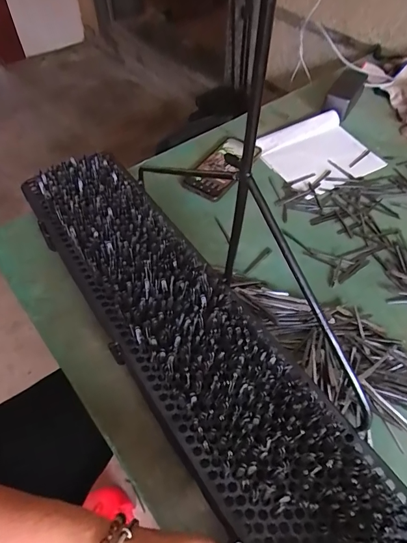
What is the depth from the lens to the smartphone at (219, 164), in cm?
65.4
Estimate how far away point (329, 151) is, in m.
0.682
